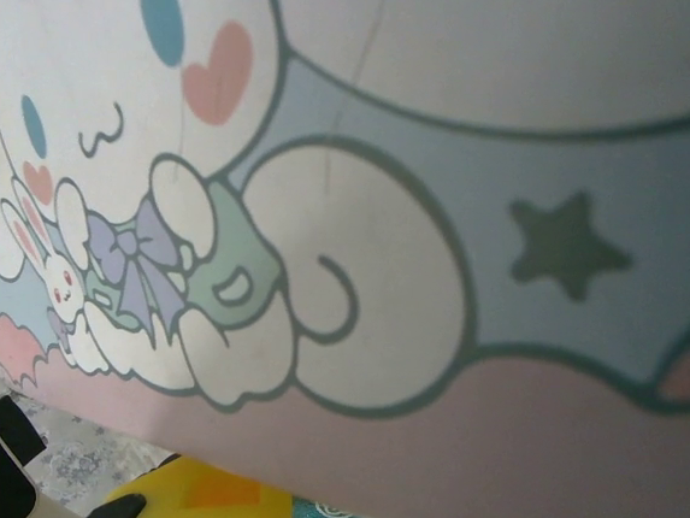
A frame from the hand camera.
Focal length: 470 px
Pick the nearer of the surface at (395, 517) and the surface at (57, 461).
(A) the surface at (395, 517)
(B) the surface at (57, 461)
(A) the surface at (395, 517)

Pick the nearer of the surface at (78, 505) and the surface at (524, 511).
(A) the surface at (78, 505)
(B) the surface at (524, 511)
(B) the surface at (524, 511)

Pick the nearer of the surface at (182, 490) and the surface at (51, 423).
(A) the surface at (182, 490)
(B) the surface at (51, 423)
(A) the surface at (182, 490)

